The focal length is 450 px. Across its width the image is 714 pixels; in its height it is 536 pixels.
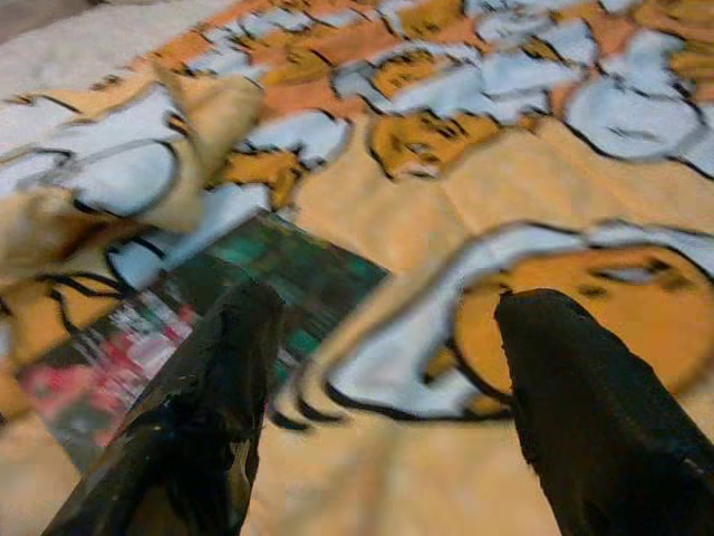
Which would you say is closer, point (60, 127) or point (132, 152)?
point (132, 152)

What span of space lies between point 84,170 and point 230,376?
34.4cm

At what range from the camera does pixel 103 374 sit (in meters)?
0.263

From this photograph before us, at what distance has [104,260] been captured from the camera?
0.331 meters

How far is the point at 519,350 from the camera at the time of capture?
0.309ft

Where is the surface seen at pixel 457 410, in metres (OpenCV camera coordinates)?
(0.048, 0.069, 0.216)

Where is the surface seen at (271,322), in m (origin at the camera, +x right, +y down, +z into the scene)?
(-0.018, 0.012, 0.098)

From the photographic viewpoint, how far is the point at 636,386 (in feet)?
0.212

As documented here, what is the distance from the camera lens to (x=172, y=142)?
0.365m

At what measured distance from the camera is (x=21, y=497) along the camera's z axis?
0.227 m

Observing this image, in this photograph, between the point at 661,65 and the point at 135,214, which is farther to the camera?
the point at 661,65

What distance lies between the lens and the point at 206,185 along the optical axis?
1.269ft

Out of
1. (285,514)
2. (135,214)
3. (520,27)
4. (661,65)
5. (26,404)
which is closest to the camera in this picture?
(285,514)

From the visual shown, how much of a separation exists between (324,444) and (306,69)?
485 mm

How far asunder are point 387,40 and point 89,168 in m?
0.431

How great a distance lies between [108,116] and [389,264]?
30.1 cm

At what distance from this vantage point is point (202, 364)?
0.069 meters

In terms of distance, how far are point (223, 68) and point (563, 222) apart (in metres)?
0.546

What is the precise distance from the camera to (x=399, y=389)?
227 mm

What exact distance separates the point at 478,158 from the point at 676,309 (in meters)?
0.184

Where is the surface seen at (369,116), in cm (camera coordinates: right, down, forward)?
(1.2, -14.3, 43.7)

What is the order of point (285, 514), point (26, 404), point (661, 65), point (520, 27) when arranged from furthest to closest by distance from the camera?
point (520, 27), point (661, 65), point (26, 404), point (285, 514)

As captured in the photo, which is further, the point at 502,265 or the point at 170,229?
the point at 170,229
